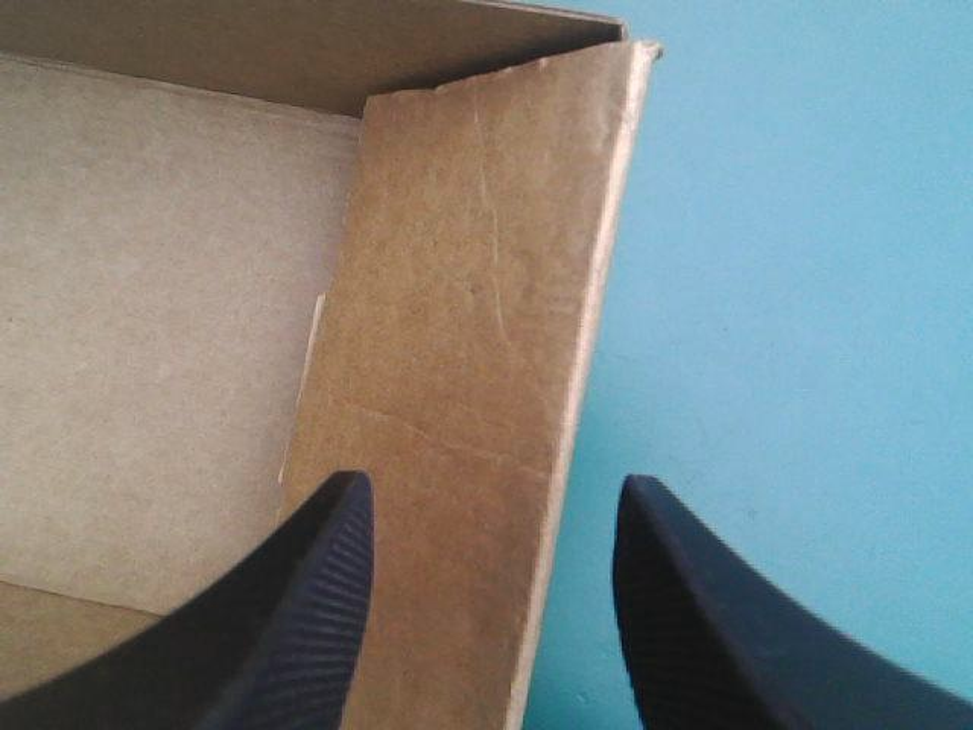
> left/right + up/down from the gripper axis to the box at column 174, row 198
Go 103 mm left and 26 mm up.
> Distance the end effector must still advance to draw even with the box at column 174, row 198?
It's 142 mm.
